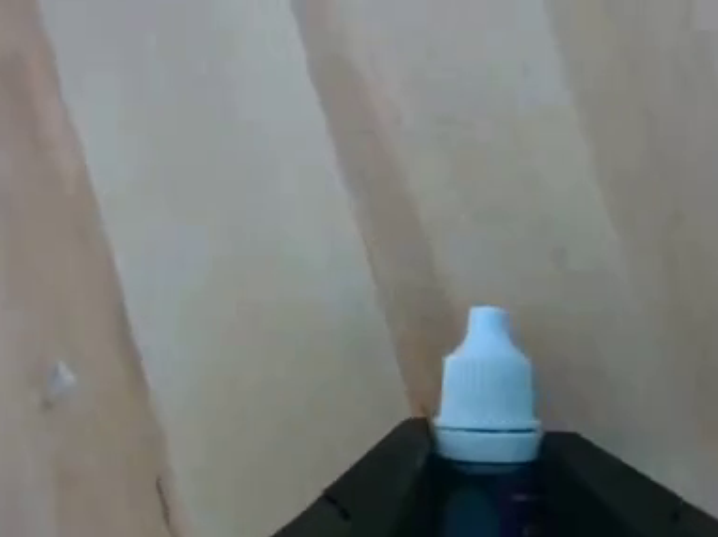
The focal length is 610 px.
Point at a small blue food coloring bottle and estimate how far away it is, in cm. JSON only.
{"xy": [482, 492], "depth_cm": 9.5}
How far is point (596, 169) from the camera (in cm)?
13.1
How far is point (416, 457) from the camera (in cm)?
8.8
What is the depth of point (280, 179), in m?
0.123
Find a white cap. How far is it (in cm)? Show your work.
Location: (487, 383)
Edges: (442, 384), (530, 384)
Span in pixels = 530 - 442 = 88 px
Physical span ~ 1.4 cm
Depth = focal length * physical span / span in pixels = 610 * 1.4 / 88 = 9.7 cm
